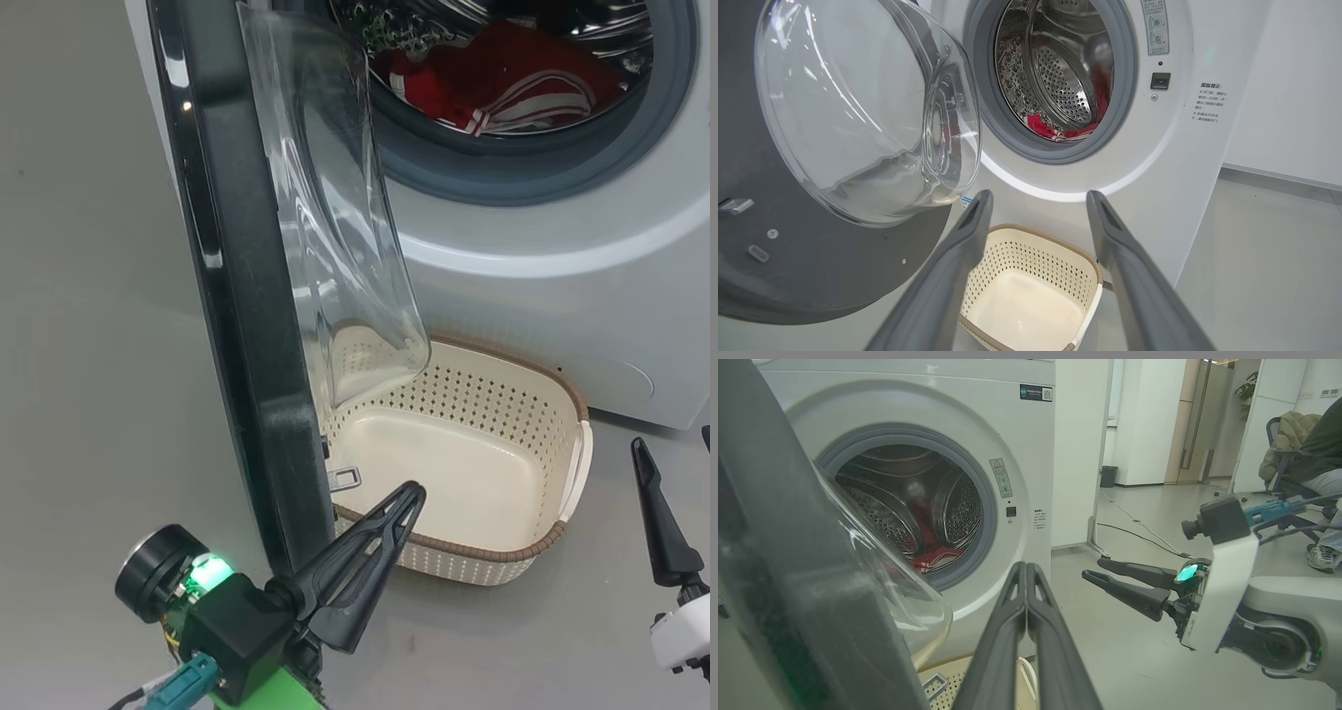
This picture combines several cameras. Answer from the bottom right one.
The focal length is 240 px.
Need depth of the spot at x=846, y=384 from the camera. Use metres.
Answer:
Close to 0.321 metres.
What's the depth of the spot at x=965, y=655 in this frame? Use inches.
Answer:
Roughly 22.3 inches.
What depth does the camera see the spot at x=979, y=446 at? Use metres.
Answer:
It's roughly 0.427 metres from the lens.
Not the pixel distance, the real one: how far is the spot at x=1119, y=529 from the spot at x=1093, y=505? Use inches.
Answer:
The distance is about 23.0 inches.
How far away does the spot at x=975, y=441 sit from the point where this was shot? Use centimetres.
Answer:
The spot at x=975, y=441 sits about 42.2 centimetres away.
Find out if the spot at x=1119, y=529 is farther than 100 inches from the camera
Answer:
No
